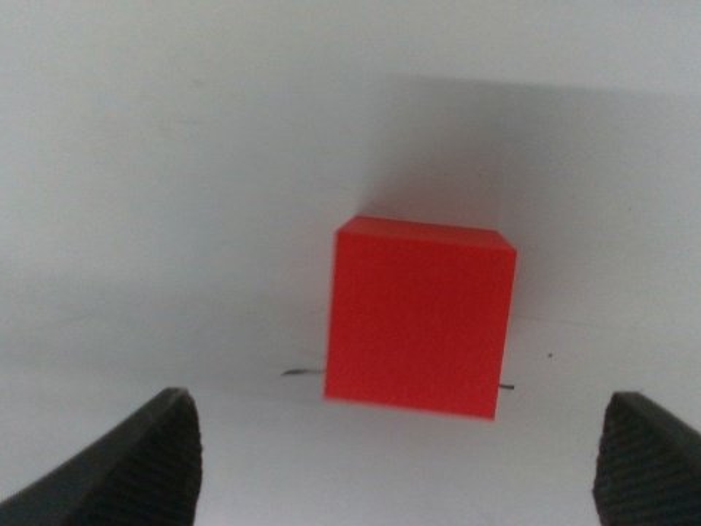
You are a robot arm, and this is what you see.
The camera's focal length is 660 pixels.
The red cube: still ahead of the fingertips after they advance 7.3 centimeters in the direction they face?
Options: No | Yes
No
Seen from my wrist camera, is the red cube above or below my line, and how far (cm)?
1.1 centimeters up
what sideways move puts the gripper in line with the red cube (cm)?
1.0 centimeters right
